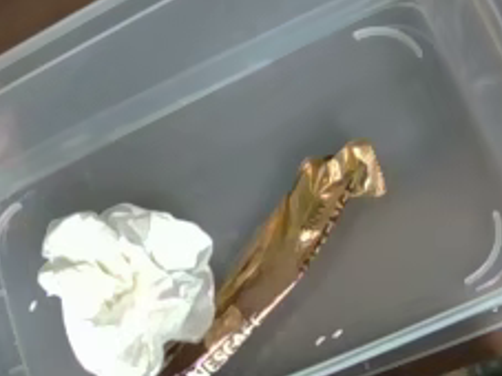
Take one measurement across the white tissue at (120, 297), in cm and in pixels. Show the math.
Real span ≈ 8.3 cm
Edge pixels: (64, 327), (211, 251)
Span in pixels = √((211 - 64)² + (327 - 251)²) = 165 px
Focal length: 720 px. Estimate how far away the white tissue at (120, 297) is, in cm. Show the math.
Depth = focal length · real span / span in pixels = 720 · 8.3 / 165 = 36.2 cm
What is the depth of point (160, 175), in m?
0.41
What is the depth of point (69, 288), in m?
0.36
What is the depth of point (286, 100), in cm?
39.2
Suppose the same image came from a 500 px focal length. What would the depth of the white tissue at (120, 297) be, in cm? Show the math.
Depth = focal length · real span / span in pixels = 500 · 8.3 / 165 = 25.2 cm
